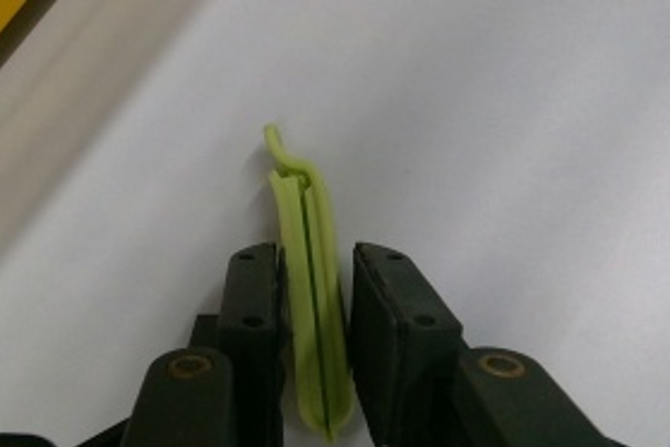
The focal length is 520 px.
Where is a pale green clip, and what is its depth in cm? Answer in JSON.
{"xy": [313, 304], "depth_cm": 9.5}
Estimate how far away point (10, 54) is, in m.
0.144
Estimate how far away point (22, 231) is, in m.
0.132
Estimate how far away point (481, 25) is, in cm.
12.4
